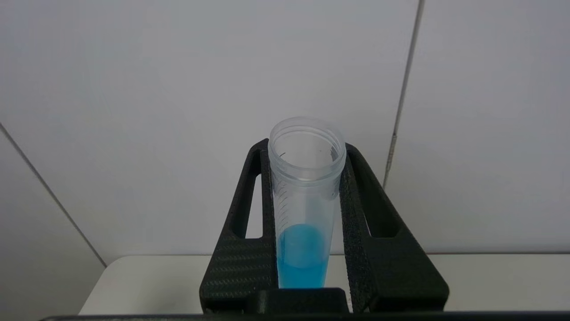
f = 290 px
### Looking at this photo, what's the depth of the point at (414, 250)? Report lengths in centimetres. Just the number.
7.3

### What is the true 3D distance from the point at (78, 109) to the point at (66, 252)? Report lengths in centimetres. Just the number.
30.4

### Please report the distance between the lens and the point at (518, 247). Report lengths in centimetres. Just the number.
40.8

### The point at (78, 109) or the point at (501, 24): which one is farther away from the camera?
point at (78, 109)

### the depth at the point at (66, 252)? Report lengths in centimetres. Just the number.
46.4

